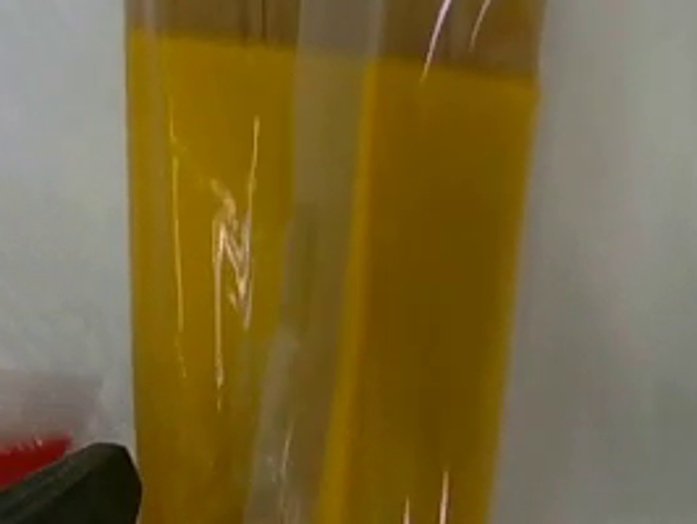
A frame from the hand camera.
Is the spot at pixel (428, 106) more remote from the camera than the spot at pixel (3, 402)? Write 1 for yes and 0 for no.

0

Distance of the long yellow bag at (310, 373) from the lens?

Looks like 15.7 centimetres.

What's the distance to the spot at pixel (522, 22) from the camera position?

It's about 16.4 centimetres away.

Camera-to-spot at pixel (271, 423) range?

Maybe 16.3 centimetres.

Estimate the distance between the camera and the spot at pixel (279, 454).

Maybe 16.3 centimetres.

